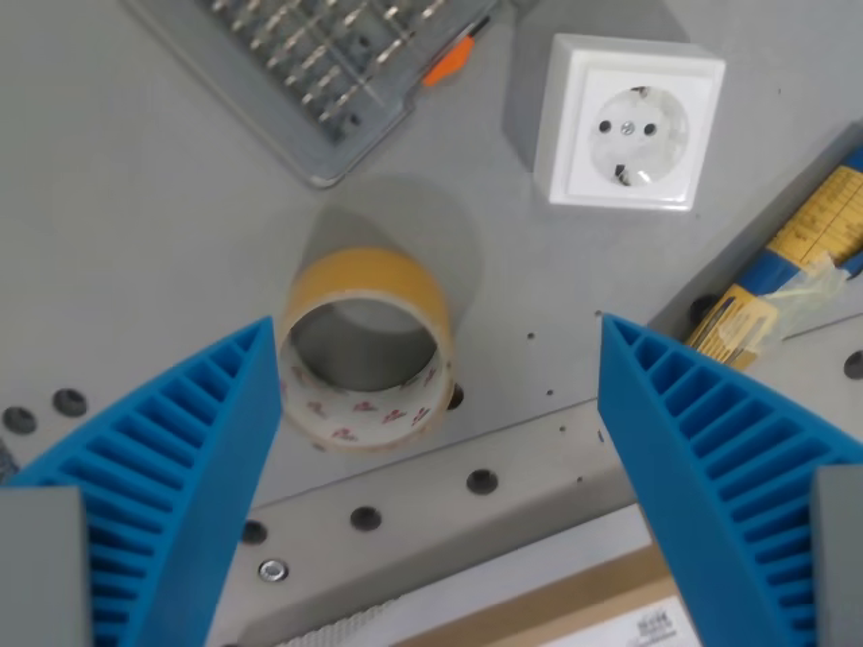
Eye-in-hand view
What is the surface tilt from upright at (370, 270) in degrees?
0
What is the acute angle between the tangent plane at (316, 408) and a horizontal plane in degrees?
88
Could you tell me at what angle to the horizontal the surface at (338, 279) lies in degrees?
89
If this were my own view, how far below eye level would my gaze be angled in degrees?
64
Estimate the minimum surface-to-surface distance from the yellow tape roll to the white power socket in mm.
68
